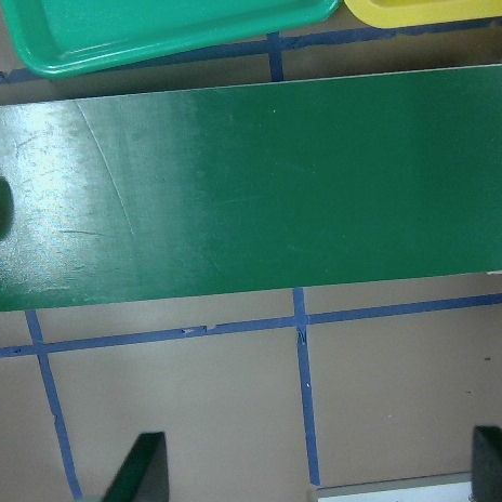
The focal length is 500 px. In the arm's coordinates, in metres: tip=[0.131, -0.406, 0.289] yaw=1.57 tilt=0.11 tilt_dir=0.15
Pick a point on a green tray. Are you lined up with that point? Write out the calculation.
Green tray: pixel (64, 38)
Where the gripper would land: (290, 272)
Error right in the image ≈ -0.172 m
Error up in the image ≈ 0.181 m
Image right, in the arm's axes = (cos(yaw), sin(yaw)) = (cos(1.57), sin(1.57)) = (0.001, 1.000)
Image up, in the arm's axes = (-sin(yaw), cos(yaw)) = (-1.000, 0.001)
Move = error right · image right + error up · image up = -0.172 · (0.001, 1.000) + 0.181 · (-1.000, 0.001) = (-0.181, -0.172) m
Target = tip + move = (0.131, -0.406) + (-0.181, -0.172) = (-0.050, -0.578) m
Length of the move = √((-0.181)² + (-0.172)²) = 0.250 m
Lined up (within 0.02 m)? 0.250 ≥ 0.02, so no
